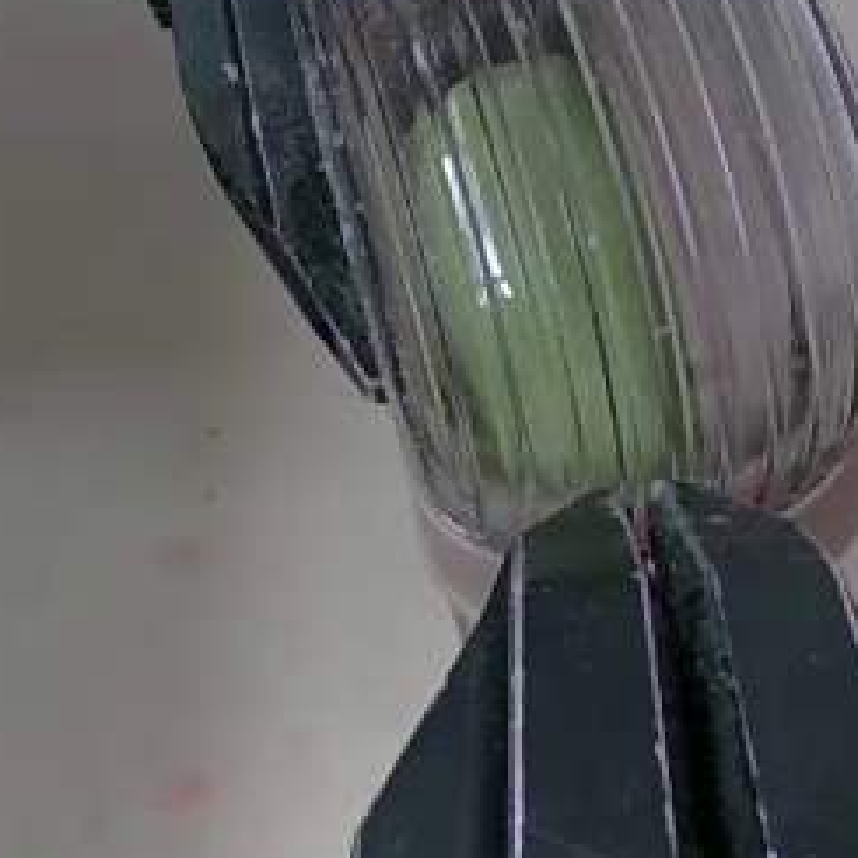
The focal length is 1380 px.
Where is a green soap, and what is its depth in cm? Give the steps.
Location: (527, 239)
Opposite edges: (438, 315), (639, 251)
Size in pixels = √((639 - 438)² + (315 - 251)²) = 211 px
True size ≈ 1.8 cm
Depth = focal length · true size / size in pixels = 1380 · 1.8 / 211 = 11.8 cm
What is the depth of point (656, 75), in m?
0.117
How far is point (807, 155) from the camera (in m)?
0.118
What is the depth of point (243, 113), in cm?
15.0
